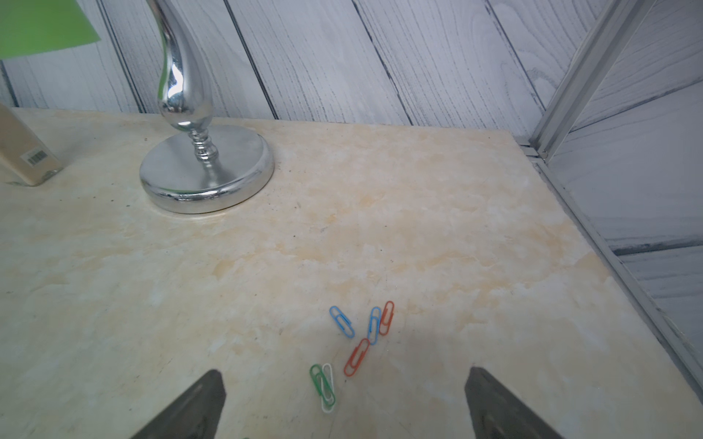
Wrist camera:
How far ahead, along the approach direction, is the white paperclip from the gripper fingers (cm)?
The white paperclip is 3.0 centimeters ahead.
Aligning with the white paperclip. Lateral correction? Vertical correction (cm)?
Shift 1.3 centimeters to the left and 7.4 centimeters down.
